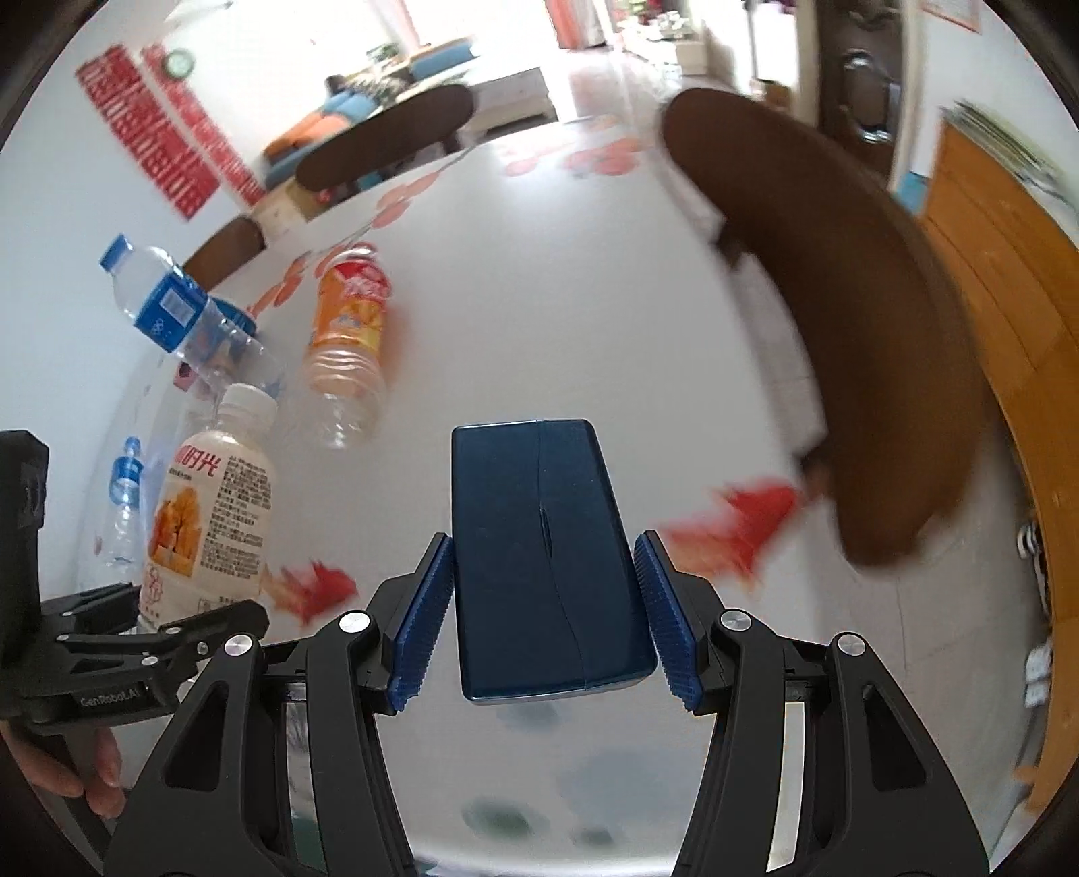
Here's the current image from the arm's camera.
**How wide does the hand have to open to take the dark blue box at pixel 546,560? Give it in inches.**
2.0 inches wide.

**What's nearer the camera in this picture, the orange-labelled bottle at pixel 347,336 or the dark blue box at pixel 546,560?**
That would be the dark blue box.

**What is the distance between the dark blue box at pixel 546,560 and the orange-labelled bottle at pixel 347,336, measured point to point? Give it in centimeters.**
~23.6 centimeters

